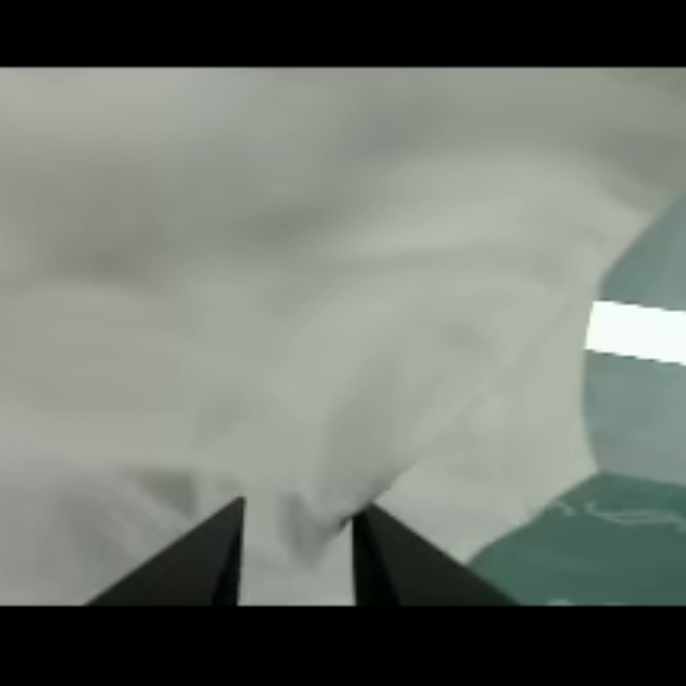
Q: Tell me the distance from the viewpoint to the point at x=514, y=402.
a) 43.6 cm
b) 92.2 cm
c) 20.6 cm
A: c
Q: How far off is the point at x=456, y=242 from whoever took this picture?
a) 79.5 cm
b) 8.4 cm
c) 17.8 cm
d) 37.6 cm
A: c
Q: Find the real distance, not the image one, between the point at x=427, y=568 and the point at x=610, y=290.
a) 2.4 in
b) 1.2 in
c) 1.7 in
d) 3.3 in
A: d
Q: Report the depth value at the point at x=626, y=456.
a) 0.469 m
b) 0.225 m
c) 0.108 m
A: b
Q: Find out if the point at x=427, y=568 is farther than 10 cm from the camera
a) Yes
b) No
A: a
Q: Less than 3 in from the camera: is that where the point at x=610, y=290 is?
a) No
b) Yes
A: a
